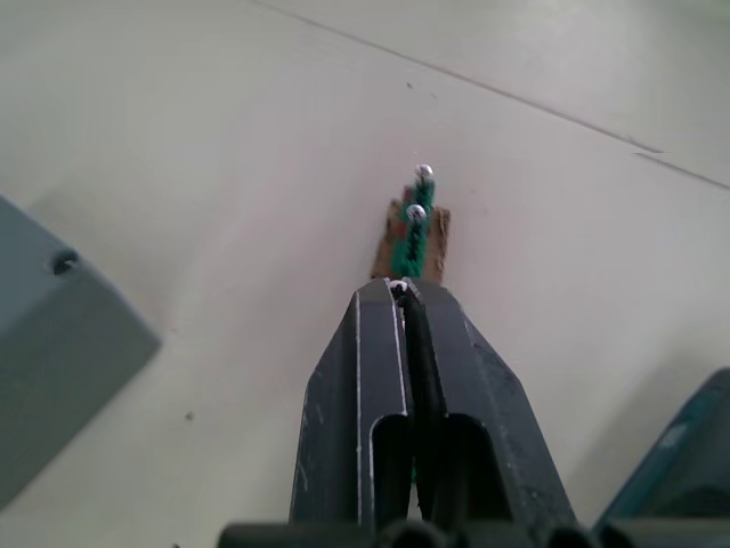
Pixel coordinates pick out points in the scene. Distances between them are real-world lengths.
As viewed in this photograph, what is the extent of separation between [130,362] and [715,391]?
18.3cm

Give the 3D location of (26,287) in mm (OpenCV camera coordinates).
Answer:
(-87, 4, 113)

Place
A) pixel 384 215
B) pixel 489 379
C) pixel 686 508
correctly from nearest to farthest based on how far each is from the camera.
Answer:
pixel 489 379 → pixel 686 508 → pixel 384 215

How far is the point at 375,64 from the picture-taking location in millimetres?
237

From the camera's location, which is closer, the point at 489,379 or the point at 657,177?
the point at 489,379

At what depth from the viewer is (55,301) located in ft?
0.378

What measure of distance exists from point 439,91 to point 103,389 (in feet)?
0.642

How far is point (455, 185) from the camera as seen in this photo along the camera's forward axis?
188 millimetres

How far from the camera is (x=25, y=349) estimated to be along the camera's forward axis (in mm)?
114

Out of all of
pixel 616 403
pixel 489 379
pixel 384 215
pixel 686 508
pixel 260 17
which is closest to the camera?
pixel 489 379

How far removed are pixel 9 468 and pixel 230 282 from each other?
0.286 ft

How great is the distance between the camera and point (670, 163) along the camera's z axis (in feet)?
0.631

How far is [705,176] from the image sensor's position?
18.8 centimetres

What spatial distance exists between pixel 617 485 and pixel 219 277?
5.95 inches

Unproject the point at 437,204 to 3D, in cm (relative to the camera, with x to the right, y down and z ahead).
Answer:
(3.0, -2.7, 18.3)

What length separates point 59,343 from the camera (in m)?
0.122

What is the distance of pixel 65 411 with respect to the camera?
137 mm

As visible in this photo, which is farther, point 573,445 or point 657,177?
point 657,177

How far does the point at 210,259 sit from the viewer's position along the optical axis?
0.178 m

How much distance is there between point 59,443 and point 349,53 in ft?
0.729

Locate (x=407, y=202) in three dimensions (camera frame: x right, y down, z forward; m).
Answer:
(0.017, -0.027, 0.178)
